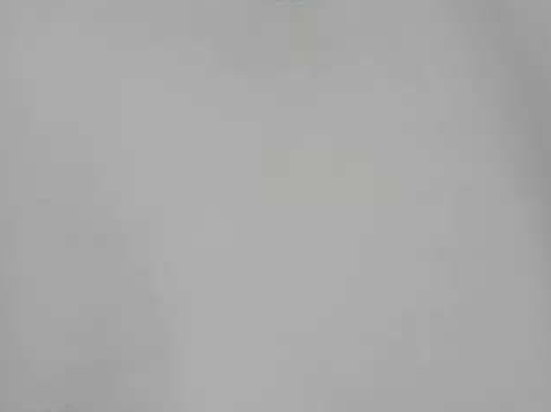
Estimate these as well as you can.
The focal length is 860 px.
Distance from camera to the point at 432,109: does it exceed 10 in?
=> Yes.
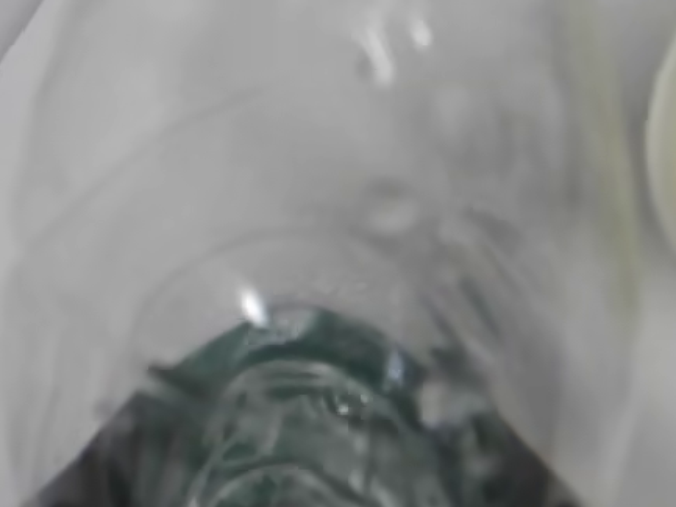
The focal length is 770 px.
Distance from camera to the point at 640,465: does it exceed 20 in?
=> No.
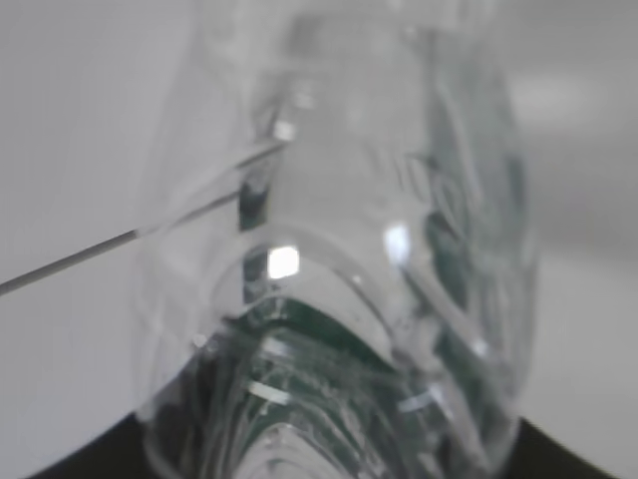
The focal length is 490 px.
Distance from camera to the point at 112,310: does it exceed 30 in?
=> No.
